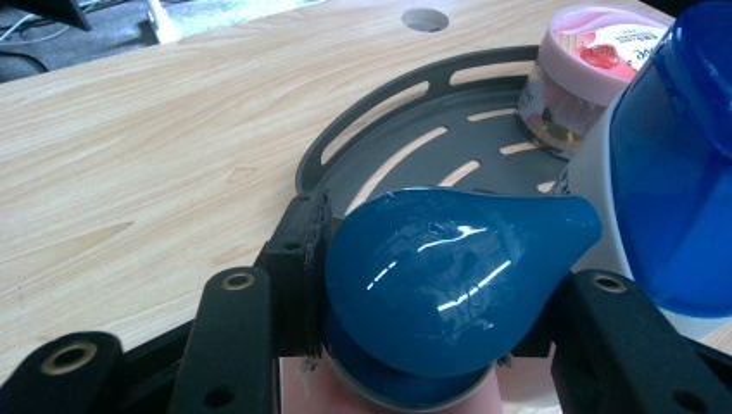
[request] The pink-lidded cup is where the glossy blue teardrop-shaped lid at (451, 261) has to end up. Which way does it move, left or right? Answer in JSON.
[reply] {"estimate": "right"}
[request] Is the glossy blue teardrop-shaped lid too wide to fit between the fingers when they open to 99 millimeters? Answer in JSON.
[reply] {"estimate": false}
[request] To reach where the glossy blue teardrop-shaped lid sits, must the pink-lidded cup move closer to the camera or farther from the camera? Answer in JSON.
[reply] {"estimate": "closer"}
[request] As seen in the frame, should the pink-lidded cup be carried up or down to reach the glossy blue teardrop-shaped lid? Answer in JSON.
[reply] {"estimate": "down"}
